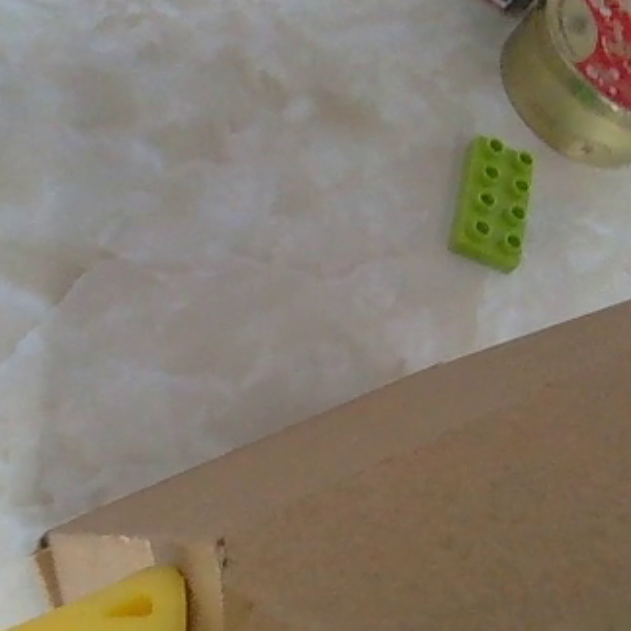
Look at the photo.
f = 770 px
To place a caption next to the small lime green brick at x=489, y=227 outside the gap between the small lime green brick at x=489, y=227 and the gripper, should it sit to the right or left of the small lime green brick at x=489, y=227?
=> Right.
Suppose the small lime green brick at x=489, y=227 and a cup placed at the exact middle of the image trade positions. Which way does the cup travel, left or right?
=> Right.
